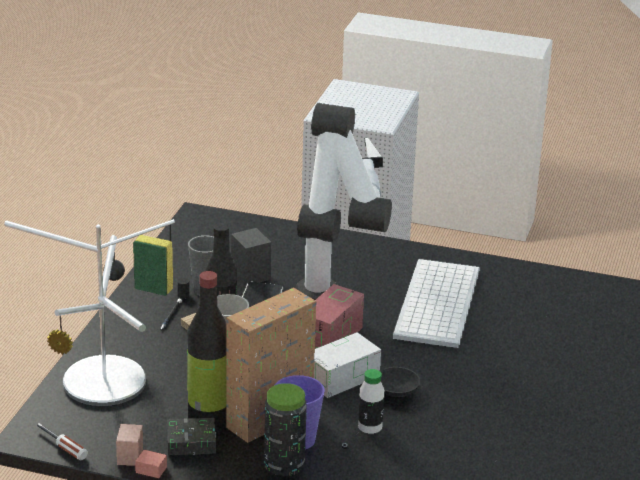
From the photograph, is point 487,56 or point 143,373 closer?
point 143,373

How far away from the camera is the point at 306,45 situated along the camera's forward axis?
6.616 metres

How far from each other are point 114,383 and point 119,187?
246.7cm

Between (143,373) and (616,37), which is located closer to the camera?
(143,373)

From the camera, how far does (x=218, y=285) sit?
10.656 ft

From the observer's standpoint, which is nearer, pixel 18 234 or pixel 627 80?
pixel 18 234

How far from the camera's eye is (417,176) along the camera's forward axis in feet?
17.402

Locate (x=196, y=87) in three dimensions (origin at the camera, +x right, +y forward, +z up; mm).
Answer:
(-456, 6246, 563)

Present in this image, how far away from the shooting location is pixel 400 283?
3.503 m

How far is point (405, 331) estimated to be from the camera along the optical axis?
10.870 ft

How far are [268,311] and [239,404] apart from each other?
0.585ft

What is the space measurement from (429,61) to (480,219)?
545 millimetres

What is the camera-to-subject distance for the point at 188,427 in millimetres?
2998

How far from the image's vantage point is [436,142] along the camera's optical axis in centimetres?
522.8

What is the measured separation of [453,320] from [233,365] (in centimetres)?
57.3

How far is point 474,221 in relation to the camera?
5.320 metres

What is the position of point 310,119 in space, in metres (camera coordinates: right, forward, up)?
(-0.024, 4.346, 0.310)
